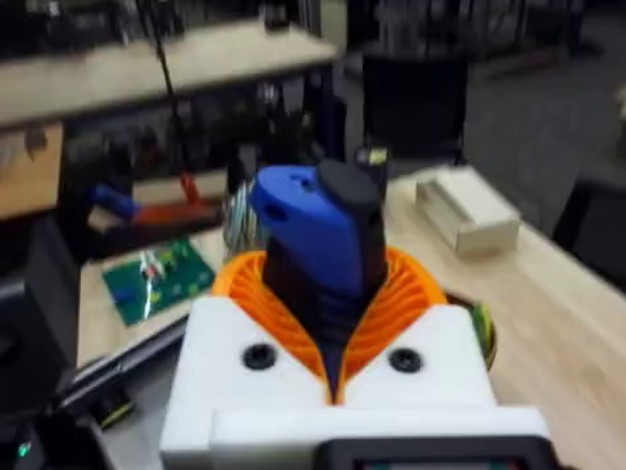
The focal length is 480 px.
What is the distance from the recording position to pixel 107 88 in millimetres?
2186

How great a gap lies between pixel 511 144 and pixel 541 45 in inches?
84.59

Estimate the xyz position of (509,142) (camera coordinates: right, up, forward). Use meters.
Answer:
(1.303, 0.612, 3.136)

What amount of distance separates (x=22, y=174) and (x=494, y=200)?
4.561 feet

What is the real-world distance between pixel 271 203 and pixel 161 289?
2.293ft

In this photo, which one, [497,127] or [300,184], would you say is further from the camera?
[497,127]

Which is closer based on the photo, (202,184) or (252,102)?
(202,184)

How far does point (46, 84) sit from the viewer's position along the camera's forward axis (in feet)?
7.635

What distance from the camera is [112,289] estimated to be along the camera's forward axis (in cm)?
81.2

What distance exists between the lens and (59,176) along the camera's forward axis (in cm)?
147.9

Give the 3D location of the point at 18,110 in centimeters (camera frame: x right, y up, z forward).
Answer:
(-125.1, 53.2, 204.3)

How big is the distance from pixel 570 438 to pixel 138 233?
0.980 metres

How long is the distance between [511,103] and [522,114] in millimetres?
222

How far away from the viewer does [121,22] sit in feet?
9.370

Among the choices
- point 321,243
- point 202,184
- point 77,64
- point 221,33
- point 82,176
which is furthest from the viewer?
point 221,33

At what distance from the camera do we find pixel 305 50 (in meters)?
2.455

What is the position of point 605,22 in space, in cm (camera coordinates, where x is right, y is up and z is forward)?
(335.4, 243.2, 536.1)

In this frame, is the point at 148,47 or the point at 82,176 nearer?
the point at 82,176

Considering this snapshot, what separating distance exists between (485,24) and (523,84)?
0.925 m

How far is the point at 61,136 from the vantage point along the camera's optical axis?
1736 mm

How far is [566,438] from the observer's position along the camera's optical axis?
0.535 meters

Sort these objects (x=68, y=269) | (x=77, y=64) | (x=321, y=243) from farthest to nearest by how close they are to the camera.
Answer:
(x=77, y=64) → (x=68, y=269) → (x=321, y=243)

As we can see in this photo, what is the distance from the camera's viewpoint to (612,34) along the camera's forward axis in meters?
4.969
